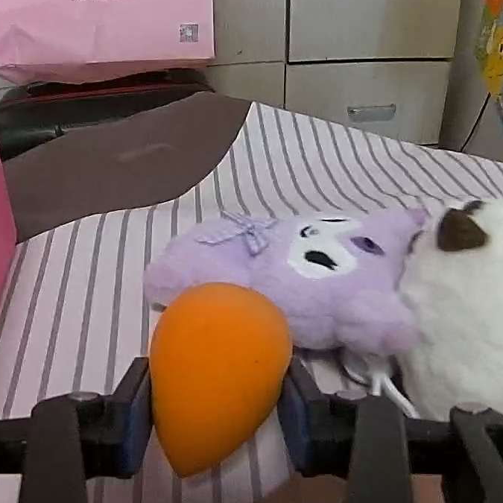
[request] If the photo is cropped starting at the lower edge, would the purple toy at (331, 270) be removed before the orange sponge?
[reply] no
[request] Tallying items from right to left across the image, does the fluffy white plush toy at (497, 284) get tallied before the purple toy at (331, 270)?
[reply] yes
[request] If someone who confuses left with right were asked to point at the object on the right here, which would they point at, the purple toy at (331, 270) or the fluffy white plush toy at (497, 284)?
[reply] the purple toy
